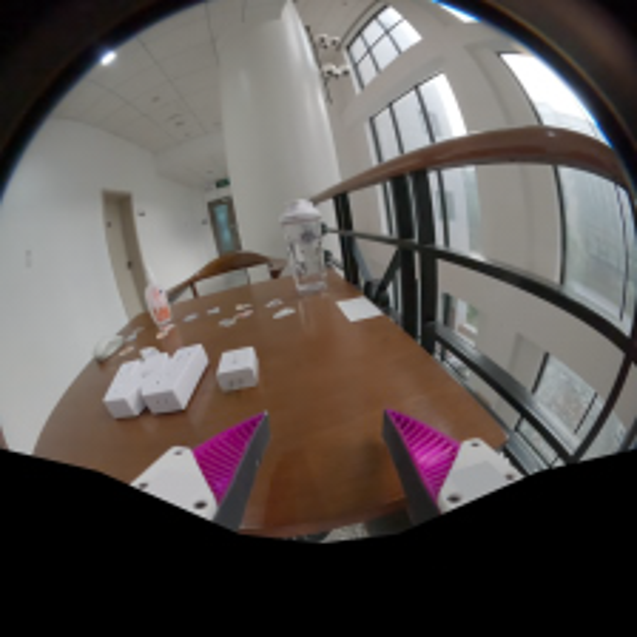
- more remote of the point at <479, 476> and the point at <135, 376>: point at <135, 376>
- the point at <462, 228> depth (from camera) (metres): 3.61
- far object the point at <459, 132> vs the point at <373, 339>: point at <459, 132>
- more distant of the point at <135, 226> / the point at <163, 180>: point at <163, 180>
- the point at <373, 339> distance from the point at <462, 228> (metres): 4.37
